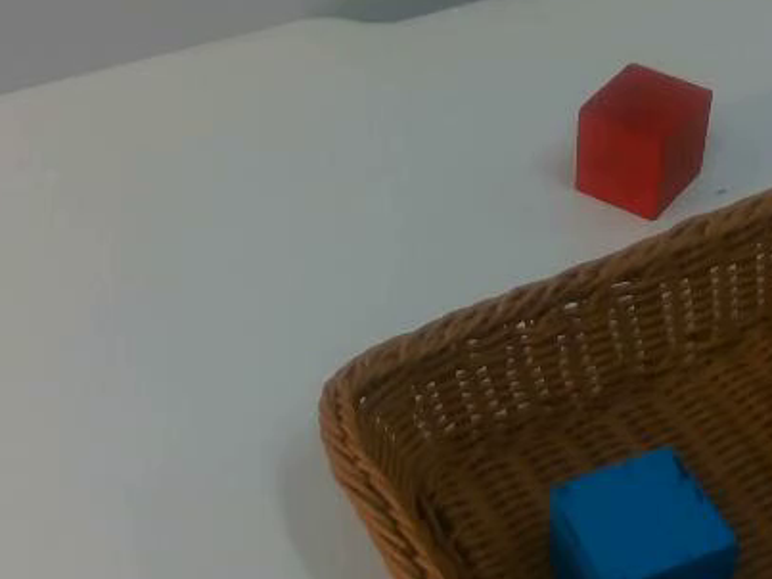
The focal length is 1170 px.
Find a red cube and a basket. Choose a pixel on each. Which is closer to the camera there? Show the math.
Red cube: pixel (642, 129), depth ~ 56.8 cm
Basket: pixel (694, 340), depth ~ 51.5 cm
Depths: 51.5 < 56.8
Closer to the camera: basket
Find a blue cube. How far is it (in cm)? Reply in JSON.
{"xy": [642, 547], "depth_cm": 39.9}
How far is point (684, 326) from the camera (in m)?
0.509
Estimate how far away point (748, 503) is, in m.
0.473
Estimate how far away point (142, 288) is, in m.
0.587
